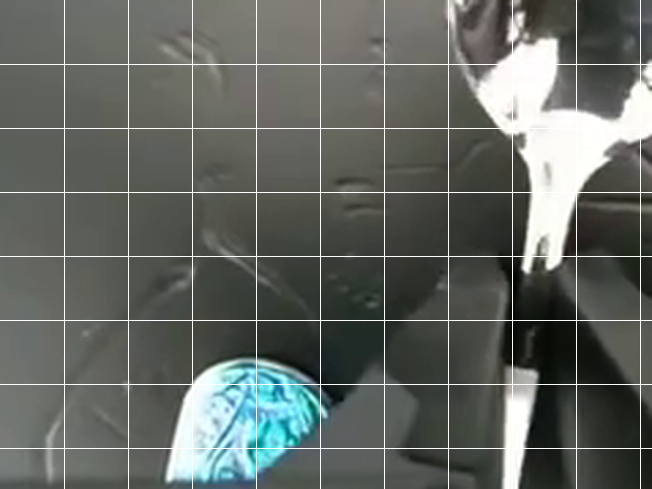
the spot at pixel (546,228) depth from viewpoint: 9.7 cm.
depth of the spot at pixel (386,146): 10.9 cm.
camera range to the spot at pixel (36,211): 12.1 cm.
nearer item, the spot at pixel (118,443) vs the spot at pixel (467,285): The spot at pixel (467,285).
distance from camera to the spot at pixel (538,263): 10.0 cm.
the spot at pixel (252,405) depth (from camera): 11.5 cm.
